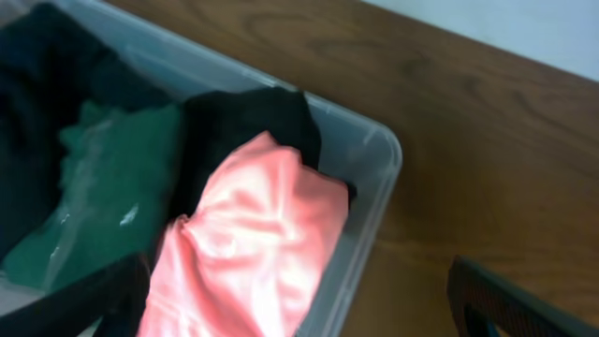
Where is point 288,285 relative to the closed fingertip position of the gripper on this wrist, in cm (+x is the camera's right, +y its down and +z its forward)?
(-0.6, 5.5, 13.4)

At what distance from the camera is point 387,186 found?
244 mm

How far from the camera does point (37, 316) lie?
0.058 metres

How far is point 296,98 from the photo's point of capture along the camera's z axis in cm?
25.8

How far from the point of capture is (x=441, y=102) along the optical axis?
421 millimetres

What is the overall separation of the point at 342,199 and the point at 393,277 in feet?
0.562

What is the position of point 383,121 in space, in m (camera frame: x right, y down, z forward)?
(0.116, -0.062, 0.407)

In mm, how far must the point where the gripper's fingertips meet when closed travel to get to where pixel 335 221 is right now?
146

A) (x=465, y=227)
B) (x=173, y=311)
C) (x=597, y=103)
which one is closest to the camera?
(x=173, y=311)

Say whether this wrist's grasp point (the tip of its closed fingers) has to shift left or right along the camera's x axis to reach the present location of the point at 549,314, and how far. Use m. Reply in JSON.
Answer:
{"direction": "right", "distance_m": 0.052}

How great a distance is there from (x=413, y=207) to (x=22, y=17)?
1.465ft

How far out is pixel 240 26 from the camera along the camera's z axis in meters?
0.432

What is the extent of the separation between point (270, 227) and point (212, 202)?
0.052m

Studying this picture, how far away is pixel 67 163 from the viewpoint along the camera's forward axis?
233mm

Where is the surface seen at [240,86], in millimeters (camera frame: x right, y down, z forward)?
(-51, -73, 276)

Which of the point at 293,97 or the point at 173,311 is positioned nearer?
the point at 173,311

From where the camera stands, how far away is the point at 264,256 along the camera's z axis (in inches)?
9.31

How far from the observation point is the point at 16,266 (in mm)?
229

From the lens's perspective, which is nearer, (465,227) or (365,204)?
(365,204)

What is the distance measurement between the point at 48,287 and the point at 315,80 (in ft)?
1.154

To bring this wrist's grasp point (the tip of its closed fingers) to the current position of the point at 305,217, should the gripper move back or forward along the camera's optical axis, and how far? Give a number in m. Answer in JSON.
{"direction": "forward", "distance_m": 0.136}

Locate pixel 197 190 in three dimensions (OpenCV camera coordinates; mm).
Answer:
(-85, 20, 260)

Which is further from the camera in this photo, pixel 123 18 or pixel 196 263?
pixel 123 18

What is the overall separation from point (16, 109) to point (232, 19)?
0.948 feet

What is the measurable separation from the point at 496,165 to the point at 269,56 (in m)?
0.340

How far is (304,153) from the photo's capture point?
264 millimetres

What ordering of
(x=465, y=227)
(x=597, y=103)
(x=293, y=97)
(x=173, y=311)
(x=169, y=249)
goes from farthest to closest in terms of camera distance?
(x=597, y=103) > (x=465, y=227) > (x=293, y=97) > (x=169, y=249) > (x=173, y=311)
